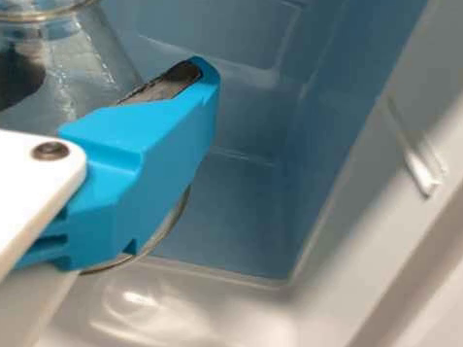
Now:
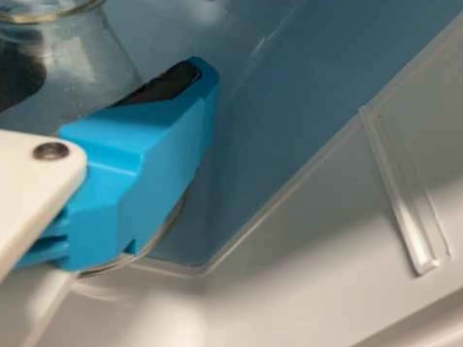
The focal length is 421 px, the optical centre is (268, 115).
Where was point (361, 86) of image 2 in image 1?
[375, 83]
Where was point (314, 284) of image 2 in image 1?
[365, 245]
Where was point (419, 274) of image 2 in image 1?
[428, 195]
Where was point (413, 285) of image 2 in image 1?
[425, 206]
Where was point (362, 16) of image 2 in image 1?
[370, 33]
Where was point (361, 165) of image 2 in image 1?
[383, 139]
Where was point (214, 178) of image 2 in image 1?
[286, 205]
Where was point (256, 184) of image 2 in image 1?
[317, 193]
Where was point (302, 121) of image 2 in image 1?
[341, 128]
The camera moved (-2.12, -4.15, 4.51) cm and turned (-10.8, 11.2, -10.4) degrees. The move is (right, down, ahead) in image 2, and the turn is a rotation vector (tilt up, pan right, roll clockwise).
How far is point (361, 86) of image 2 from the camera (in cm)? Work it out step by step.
In image 1: (375, 83)
Lens distortion: small
Without the rotation = (375, 83) rotated by (10.8, -11.2, 10.4) degrees = (304, 16)
Shift in y = 16 - 86 = -70 px
Pixels from centre = 16 - 115 = -99 px
Depth = (focal length × move down - pixels from centre × move ahead) / shift = (421 × (-4.15) - (-99) × 4.51) / (-70) = (-1747.15 - (-446.49)) / (-70) = -1300.66 / (-70) = 18.6 cm
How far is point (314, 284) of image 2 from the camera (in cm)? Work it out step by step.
In image 1: (365, 245)
Lens distortion: small
Without the rotation = (365, 245) rotated by (10.8, -11.2, 10.4) degrees = (263, 167)
Shift in y = 167 - 284 = -117 px
Pixels from centre = 167 - 115 = 52 px
Depth = (focal length × move down - pixels from centre × move ahead) / shift = (421 × (-4.15) - 52 × 4.51) / (-117) = (-1747.15 - 234.52) / (-117) = -1981.67 / (-117) = 16.9 cm
